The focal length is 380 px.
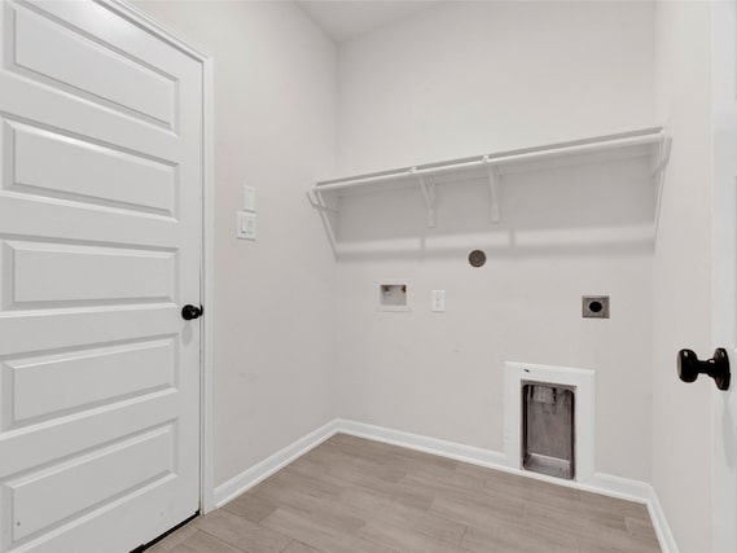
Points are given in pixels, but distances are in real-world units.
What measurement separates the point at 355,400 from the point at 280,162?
1576 mm

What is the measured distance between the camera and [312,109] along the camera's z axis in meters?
2.40

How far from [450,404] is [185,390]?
1.44 meters

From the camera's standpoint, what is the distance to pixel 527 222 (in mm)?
2070

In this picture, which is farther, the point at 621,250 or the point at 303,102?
the point at 303,102

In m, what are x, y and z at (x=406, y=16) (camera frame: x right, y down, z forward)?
(0.23, -1.62, 2.39)

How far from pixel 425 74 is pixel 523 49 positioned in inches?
21.6

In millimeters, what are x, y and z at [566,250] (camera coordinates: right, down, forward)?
(998, -131, 1987)

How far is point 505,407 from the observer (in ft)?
6.89

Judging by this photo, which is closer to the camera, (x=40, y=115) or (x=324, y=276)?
(x=40, y=115)

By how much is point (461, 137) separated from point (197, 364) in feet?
6.05

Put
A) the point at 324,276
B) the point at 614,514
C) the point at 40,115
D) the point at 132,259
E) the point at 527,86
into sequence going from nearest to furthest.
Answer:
1. the point at 40,115
2. the point at 132,259
3. the point at 614,514
4. the point at 527,86
5. the point at 324,276

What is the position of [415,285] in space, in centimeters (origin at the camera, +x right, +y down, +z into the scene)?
(28, 6, 236)

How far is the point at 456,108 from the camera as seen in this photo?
7.40 feet

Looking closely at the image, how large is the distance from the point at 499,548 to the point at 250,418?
122 centimetres

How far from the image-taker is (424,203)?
2329mm

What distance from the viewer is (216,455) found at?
173 centimetres

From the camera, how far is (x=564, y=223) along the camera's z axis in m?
2.00

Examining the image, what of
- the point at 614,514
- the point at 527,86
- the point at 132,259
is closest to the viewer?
the point at 132,259

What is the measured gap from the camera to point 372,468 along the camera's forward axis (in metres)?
2.09

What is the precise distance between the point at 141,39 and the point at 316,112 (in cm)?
115

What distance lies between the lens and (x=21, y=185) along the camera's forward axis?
43.7 inches

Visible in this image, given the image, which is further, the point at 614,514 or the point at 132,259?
the point at 614,514
